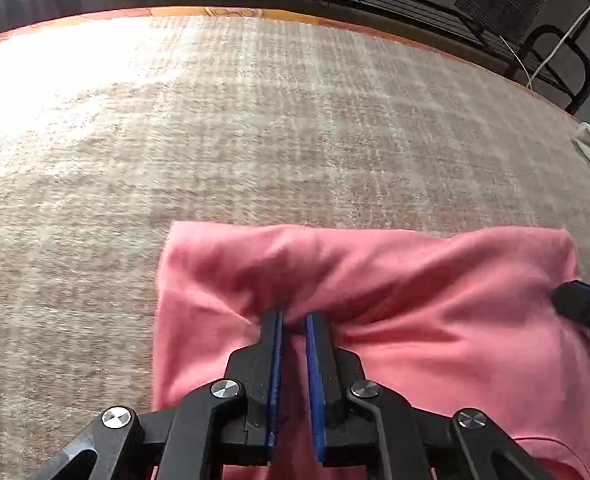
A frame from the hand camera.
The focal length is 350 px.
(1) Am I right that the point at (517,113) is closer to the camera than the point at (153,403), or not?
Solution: nope
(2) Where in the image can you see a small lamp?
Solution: not found
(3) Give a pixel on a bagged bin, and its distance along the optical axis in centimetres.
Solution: not in the image
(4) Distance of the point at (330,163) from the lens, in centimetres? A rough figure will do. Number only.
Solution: 19
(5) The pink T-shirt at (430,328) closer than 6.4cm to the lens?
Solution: nope
